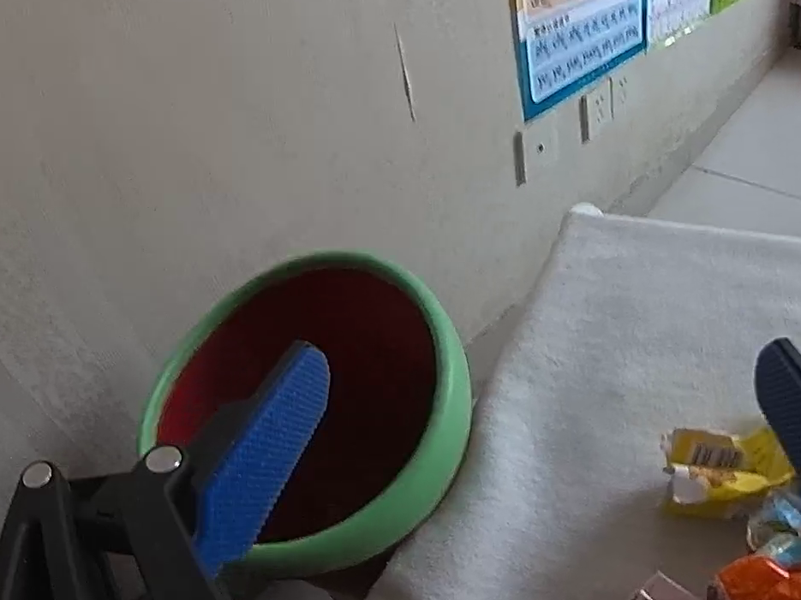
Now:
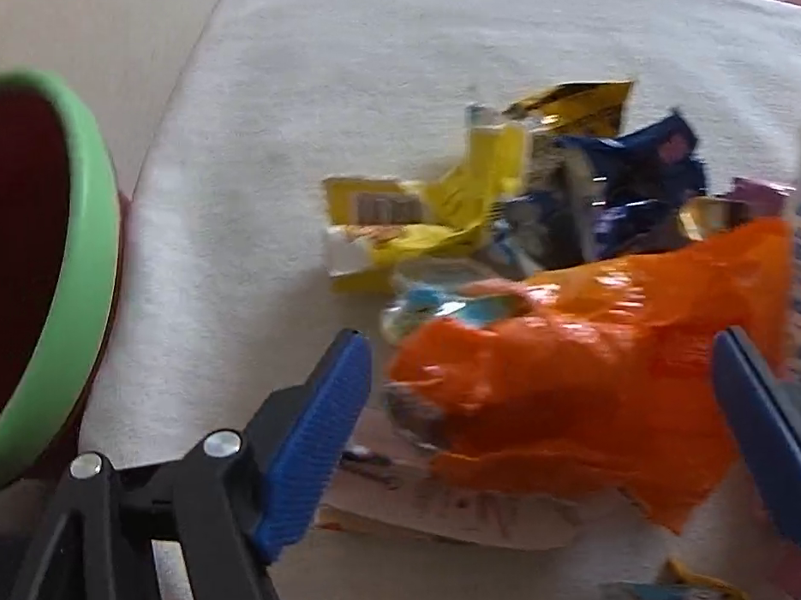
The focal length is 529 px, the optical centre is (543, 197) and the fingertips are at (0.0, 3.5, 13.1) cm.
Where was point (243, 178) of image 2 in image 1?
[584, 405]
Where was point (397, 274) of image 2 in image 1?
[724, 506]
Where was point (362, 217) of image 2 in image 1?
[696, 460]
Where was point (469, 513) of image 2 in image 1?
out of view
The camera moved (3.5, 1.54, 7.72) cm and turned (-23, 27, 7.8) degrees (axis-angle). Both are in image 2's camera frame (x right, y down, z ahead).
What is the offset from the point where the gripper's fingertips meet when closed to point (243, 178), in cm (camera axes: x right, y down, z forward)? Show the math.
Same point in image 1: (584, 405)
Lens distortion: too large to triangulate
Depth ≈ 23.0 cm
Right of the camera ≈ -14.8 cm
Down from the camera ≈ -1.0 cm
From the fingertips = (right, down, depth) - fingertips = (-14.8, -1.0, 23.0) - (0.0, 3.5, 13.1) = (-14.8, -4.5, 9.9) cm
Between the fingers? no
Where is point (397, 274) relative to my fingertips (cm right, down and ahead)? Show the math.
Same point in image 1: (724, 506)
Lens distortion: too large to triangulate
Depth ≈ 17.8 cm
Right of the camera ≈ -5.1 cm
Down from the camera ≈ 2.7 cm
From the fingertips = (right, down, depth) - fingertips = (-5.1, 2.7, 17.8) - (0.0, 3.5, 13.1) = (-5.1, -0.8, 4.7) cm
Between the fingers? no
